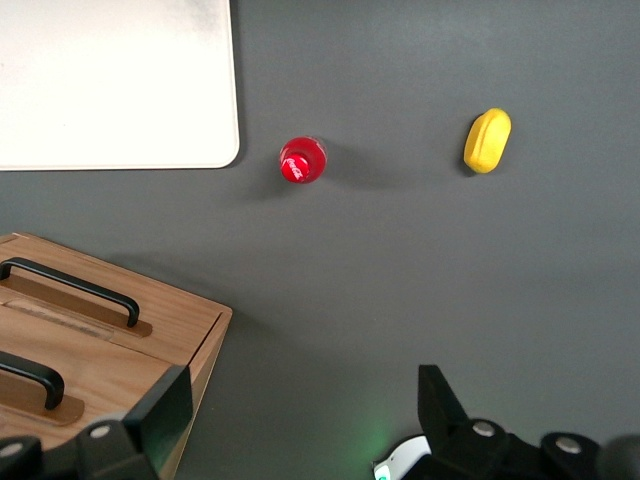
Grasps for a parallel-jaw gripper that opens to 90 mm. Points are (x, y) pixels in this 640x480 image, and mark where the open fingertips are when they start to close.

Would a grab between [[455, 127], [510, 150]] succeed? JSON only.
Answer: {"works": true}

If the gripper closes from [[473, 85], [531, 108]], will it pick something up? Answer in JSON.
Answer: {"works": false, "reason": "misses"}

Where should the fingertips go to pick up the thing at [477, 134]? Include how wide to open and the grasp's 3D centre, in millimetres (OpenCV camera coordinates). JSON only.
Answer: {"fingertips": [[452, 153], [511, 128]], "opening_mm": 82, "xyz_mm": [208, -132, 507]}

